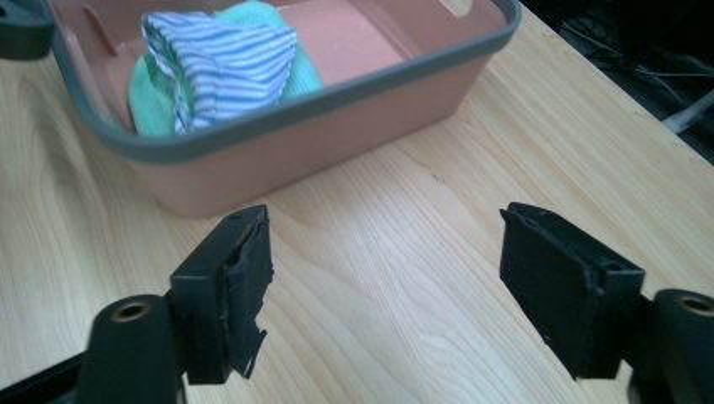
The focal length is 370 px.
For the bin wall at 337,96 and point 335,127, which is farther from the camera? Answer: Of the pair the bin wall at 337,96 and point 335,127, the one farther out is point 335,127.
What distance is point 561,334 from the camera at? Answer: The depth of point 561,334 is 7.6cm.
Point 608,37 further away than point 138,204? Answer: Yes
